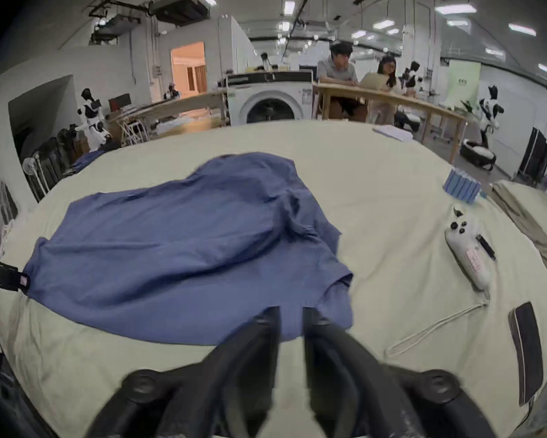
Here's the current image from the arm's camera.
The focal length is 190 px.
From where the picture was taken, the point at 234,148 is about 570 mm away.
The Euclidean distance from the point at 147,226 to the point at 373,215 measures 377 mm.
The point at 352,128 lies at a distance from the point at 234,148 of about 517 mm.
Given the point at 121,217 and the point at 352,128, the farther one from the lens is the point at 352,128.
